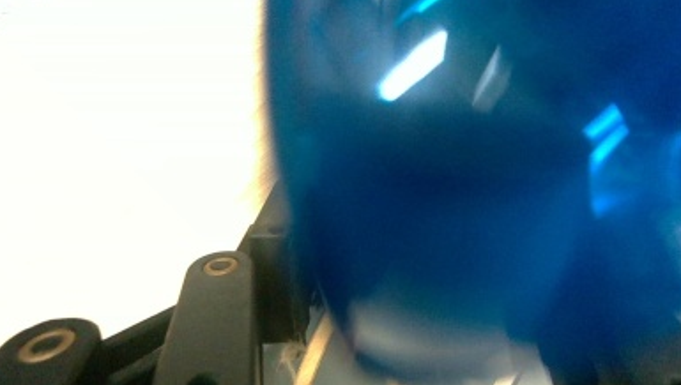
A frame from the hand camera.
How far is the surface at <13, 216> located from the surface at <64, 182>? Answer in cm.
3 cm

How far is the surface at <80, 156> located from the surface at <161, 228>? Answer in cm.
6 cm

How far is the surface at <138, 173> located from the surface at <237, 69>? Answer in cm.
8 cm

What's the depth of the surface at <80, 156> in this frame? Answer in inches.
Somewhere near 8 in.

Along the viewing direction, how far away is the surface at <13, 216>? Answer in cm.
19 cm.

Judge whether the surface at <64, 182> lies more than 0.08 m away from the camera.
Yes.

